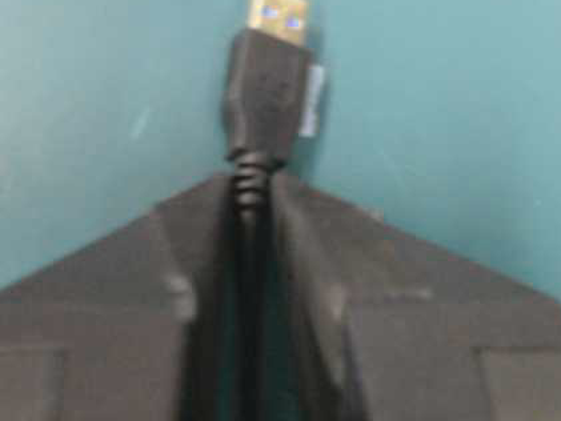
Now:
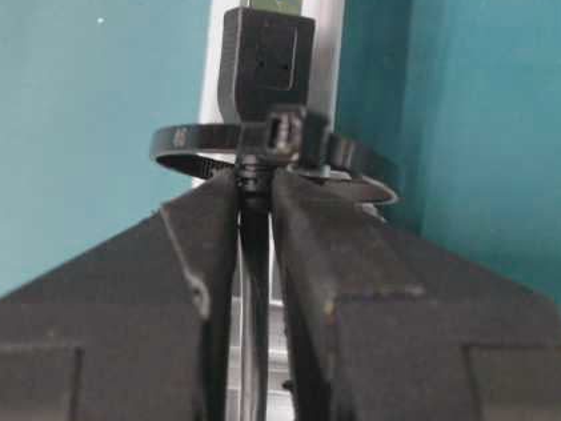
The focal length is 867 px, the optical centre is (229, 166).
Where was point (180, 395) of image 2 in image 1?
on the gripper
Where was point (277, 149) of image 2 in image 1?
moved
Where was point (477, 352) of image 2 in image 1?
on the gripper
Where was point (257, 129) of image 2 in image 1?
moved
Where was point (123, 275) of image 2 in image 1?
on the gripper
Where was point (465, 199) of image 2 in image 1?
out of view
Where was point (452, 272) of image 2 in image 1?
on the gripper
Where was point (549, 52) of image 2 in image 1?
out of view
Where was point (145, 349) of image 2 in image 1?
on the gripper
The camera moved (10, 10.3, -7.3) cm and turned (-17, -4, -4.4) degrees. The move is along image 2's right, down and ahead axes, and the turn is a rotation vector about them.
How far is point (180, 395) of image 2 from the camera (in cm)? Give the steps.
Same point in image 1: it moves with the camera, so can't triangulate
Depth by eye ≈ 7.1 cm
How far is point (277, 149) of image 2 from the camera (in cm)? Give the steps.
Same point in image 1: it moved, so can't triangulate
Depth by eye ≈ 13.0 cm
